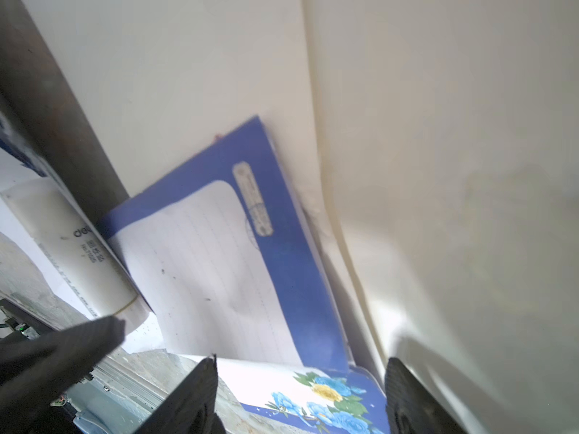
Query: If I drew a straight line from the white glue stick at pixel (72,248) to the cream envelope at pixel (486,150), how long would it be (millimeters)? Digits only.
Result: 203
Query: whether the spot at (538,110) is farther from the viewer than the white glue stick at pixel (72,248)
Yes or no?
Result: no
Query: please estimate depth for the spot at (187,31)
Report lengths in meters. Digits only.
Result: 0.073
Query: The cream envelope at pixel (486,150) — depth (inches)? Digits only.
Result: 2.1
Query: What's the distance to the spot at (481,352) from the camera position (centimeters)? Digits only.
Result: 7.7
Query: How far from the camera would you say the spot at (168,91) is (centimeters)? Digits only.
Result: 8.5
